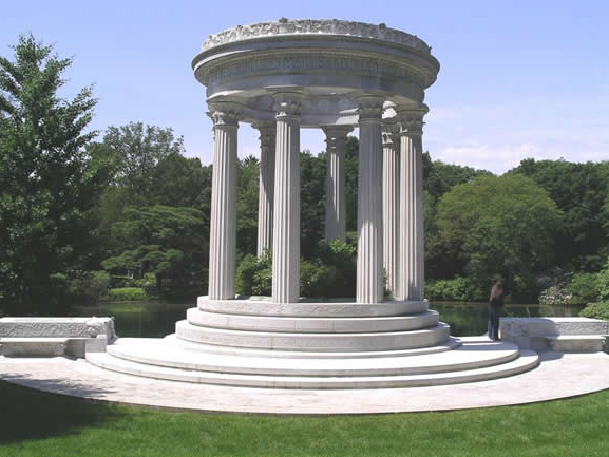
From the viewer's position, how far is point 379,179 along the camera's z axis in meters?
24.0

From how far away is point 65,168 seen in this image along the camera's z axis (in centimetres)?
3177

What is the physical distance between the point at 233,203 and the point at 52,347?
8.27 meters

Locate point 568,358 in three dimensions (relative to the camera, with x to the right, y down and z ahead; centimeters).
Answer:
(966, 475, 2487)

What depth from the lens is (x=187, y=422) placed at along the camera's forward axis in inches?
599

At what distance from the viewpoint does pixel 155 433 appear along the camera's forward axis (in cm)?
1438

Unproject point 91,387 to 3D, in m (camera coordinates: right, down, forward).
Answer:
(-5.93, 4.43, 19.00)

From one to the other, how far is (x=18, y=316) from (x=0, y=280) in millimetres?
2263

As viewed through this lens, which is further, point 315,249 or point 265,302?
point 315,249

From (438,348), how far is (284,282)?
5.77 meters

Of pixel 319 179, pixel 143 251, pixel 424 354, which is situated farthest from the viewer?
pixel 143 251

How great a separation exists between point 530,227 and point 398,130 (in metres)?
50.3

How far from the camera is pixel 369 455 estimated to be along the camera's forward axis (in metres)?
13.1

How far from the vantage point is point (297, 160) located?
23.7 metres

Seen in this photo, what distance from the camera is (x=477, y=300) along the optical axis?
74.3 meters

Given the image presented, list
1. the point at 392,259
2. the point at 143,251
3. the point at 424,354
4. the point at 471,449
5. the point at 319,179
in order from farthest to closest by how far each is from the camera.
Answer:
the point at 143,251, the point at 319,179, the point at 392,259, the point at 424,354, the point at 471,449

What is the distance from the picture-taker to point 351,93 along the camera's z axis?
80.0 feet

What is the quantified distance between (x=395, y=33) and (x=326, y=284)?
31.2ft

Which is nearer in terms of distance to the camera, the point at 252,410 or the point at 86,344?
the point at 252,410

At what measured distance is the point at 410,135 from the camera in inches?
1048

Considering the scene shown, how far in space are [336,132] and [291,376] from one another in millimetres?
13935

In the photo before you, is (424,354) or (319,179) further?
(319,179)

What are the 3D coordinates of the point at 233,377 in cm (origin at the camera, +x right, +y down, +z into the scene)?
(-203, 426, 1955)
